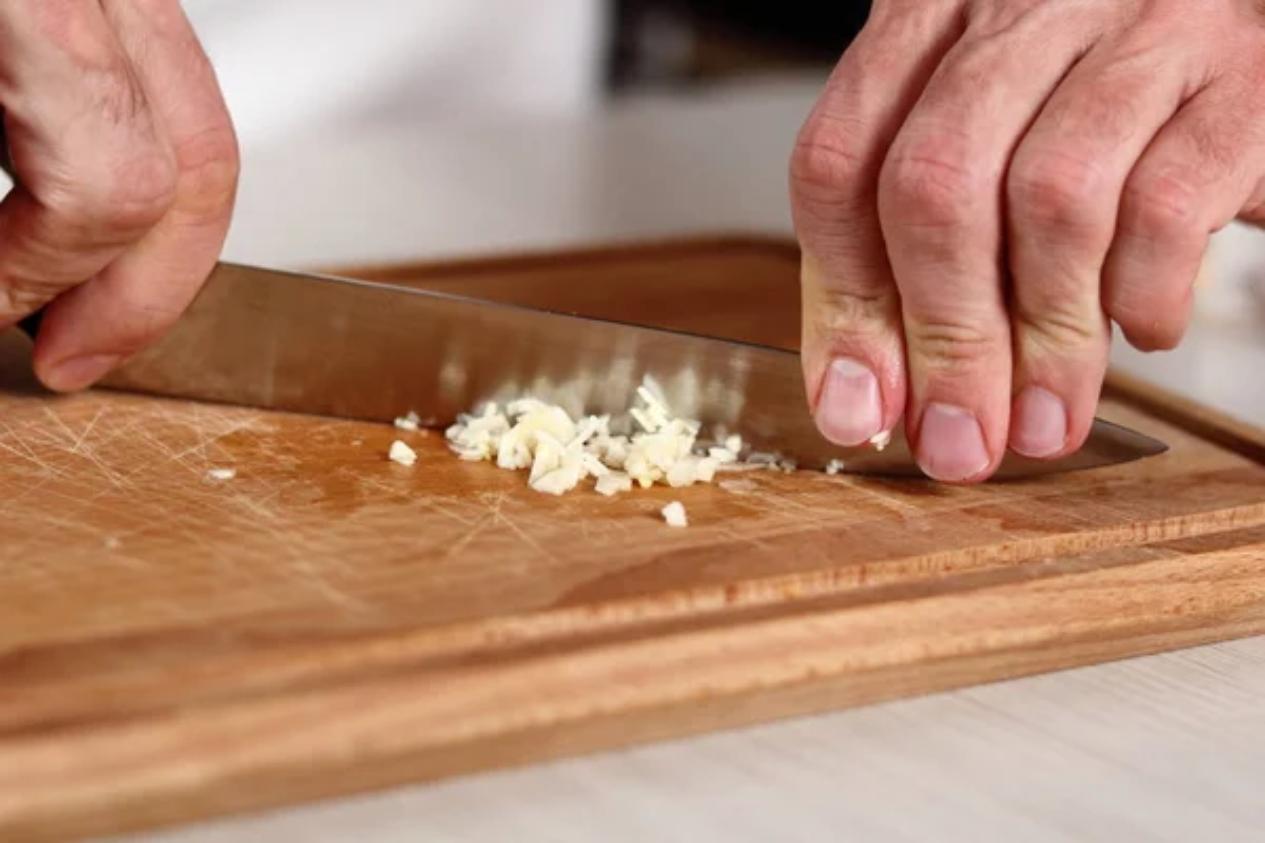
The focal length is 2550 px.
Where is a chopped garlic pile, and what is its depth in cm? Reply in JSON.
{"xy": [604, 445], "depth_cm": 45.2}
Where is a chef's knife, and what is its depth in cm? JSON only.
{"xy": [500, 365], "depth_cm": 46.6}
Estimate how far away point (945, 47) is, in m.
0.434
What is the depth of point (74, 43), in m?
0.421
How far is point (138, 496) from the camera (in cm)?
42.4
